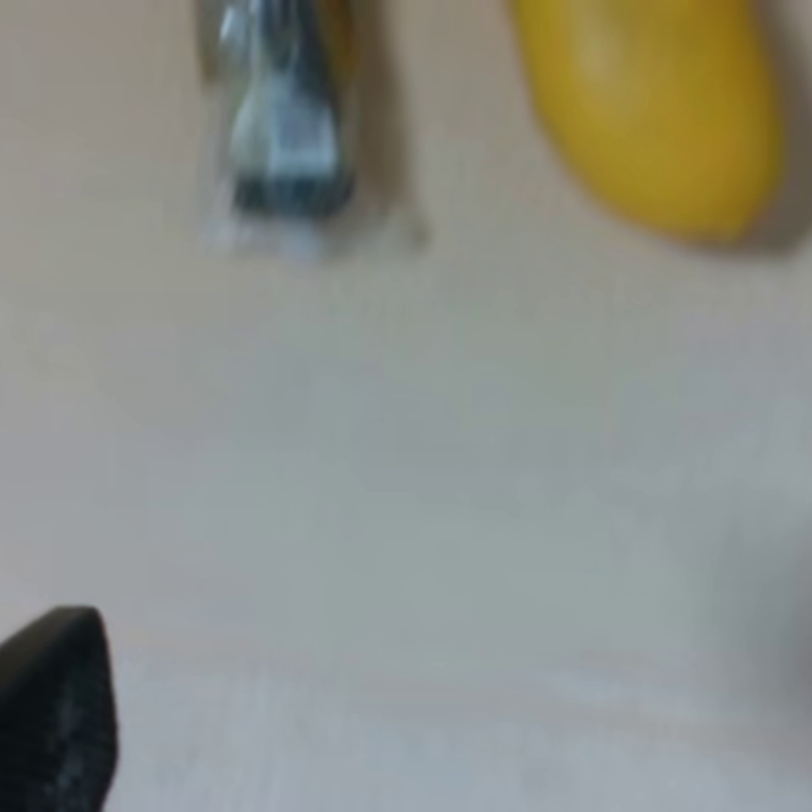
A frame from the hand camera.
Q: Give the fingertip-relative position of the fruit seen at x=653, y=92, gripper frame.
A: It needs 4.5 cm right, 4.8 cm up and 15.9 cm forward.
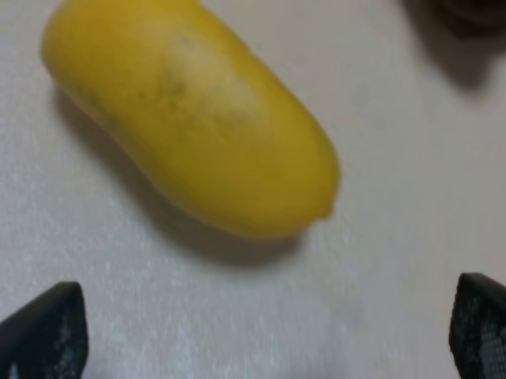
Q: Give the fingertip-relative position of the fruit seen at x=211, y=126, gripper frame.
A: It needs 1.5 cm left, 3.4 cm up and 5.1 cm forward.
